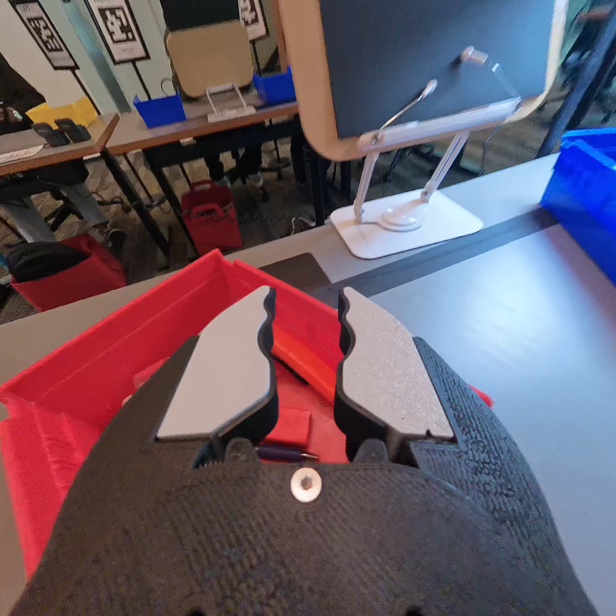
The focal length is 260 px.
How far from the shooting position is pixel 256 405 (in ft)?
0.23

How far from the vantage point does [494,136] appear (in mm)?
2553

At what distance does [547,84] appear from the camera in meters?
0.33

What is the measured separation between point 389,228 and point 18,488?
19.31 inches

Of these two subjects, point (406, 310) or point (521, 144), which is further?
point (521, 144)

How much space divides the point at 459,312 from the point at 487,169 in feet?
8.06

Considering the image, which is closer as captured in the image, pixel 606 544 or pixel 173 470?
pixel 173 470

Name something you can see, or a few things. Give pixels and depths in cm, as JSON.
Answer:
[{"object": "red bin", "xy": [110, 346], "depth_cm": 24.3}]

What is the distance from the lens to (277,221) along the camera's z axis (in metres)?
1.90

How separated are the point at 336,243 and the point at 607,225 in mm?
348

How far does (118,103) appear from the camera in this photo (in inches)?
140.83

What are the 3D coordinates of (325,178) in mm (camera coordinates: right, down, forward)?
(129, -955, 1907)

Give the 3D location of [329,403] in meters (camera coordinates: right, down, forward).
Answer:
(0.022, 0.096, 0.260)

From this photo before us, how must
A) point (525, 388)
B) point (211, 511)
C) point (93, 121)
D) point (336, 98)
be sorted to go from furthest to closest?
point (93, 121)
point (336, 98)
point (525, 388)
point (211, 511)

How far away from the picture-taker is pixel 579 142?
1.191ft

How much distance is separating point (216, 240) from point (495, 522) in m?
1.76

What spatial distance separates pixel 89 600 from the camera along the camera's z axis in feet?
0.12

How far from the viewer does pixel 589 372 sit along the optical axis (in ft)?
0.84
